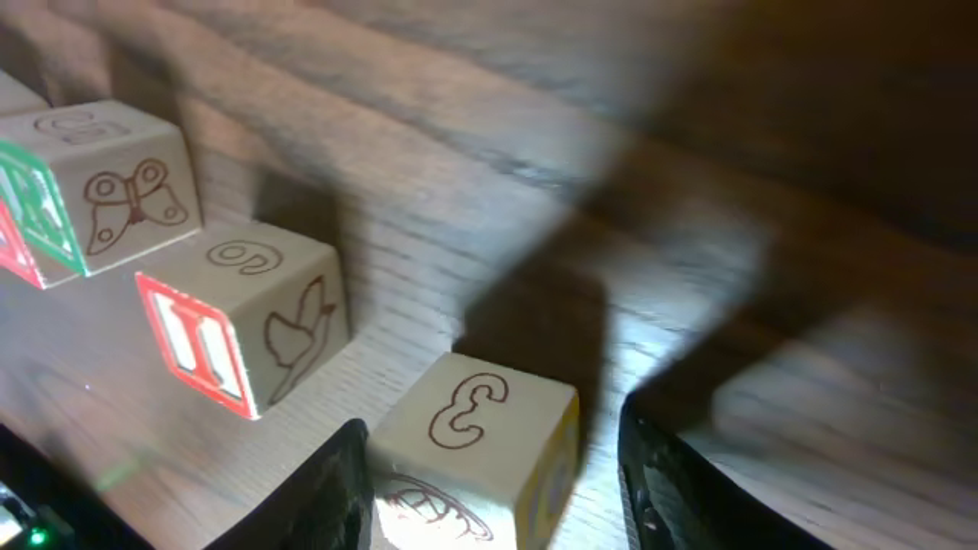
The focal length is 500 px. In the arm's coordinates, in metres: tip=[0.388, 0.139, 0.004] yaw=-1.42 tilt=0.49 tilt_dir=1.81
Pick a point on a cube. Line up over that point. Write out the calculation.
Cube: pixel (474, 442)
Going straight down, the gripper lands at: (483, 454)
Error right in the picture: about 0.001 m
Error up in the picture: about 0.009 m
Picture right, in the arm's axes = (cos(yaw), sin(yaw)) = (cos(-1.42), sin(-1.42)) = (0.150, -0.989)
Picture up, in the arm's axes = (-sin(yaw), cos(yaw)) = (0.989, 0.150)
Move = error right * picture right + error up * picture up = 0.001 * (0.150, -0.989) + 0.009 * (0.989, 0.150) = (0.009, 0.000) m
Target = tip + move = (0.388, 0.139) + (0.009, 0.000) = (0.397, 0.139) m
Distance to move = sqrt(0.009^2 + 0.000^2) = 0.009 m
Lined up before the move (within 0.02 m)? 0.009 < 0.02, so yes
